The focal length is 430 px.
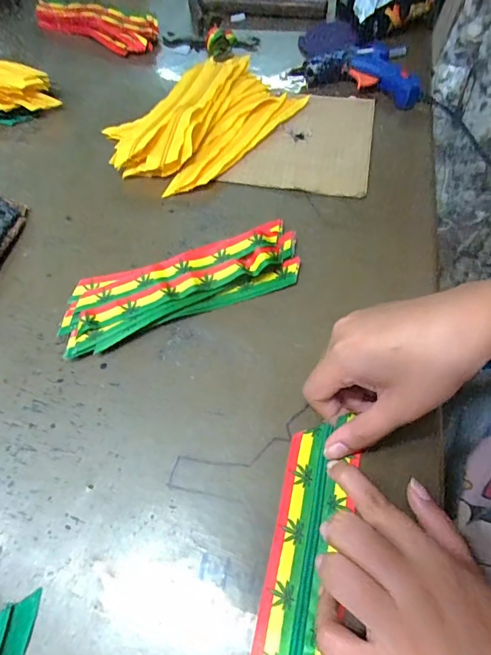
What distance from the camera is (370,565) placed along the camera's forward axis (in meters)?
0.207

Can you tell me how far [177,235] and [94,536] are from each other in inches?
9.73

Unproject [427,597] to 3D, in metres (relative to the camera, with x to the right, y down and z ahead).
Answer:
(0.083, 0.124, 0.197)

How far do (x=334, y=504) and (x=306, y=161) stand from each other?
0.324 m

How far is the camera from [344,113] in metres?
0.479

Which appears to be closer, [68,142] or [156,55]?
[68,142]

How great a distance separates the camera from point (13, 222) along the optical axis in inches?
15.34

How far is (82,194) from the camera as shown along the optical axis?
42.1 centimetres

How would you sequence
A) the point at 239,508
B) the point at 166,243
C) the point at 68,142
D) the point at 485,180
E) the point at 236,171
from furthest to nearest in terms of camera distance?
1. the point at 485,180
2. the point at 68,142
3. the point at 236,171
4. the point at 166,243
5. the point at 239,508

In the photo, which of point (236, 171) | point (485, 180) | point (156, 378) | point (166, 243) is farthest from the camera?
point (485, 180)

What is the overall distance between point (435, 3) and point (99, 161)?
45.9cm

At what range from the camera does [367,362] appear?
24.5 cm

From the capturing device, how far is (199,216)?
0.403 m

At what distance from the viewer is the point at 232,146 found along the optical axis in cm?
44.3

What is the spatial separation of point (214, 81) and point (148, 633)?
1.626 ft

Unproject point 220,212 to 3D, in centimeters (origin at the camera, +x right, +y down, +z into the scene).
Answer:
(-2.4, -11.0, 41.0)

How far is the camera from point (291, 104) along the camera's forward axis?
1.577 ft

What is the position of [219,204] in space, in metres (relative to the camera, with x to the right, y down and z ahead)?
(-0.025, -0.117, 0.413)

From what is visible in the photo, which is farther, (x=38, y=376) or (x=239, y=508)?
(x=38, y=376)

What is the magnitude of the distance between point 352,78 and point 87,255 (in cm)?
37.1

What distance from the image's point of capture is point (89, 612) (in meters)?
0.237

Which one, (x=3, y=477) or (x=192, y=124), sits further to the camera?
(x=192, y=124)

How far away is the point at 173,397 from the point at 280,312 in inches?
4.20
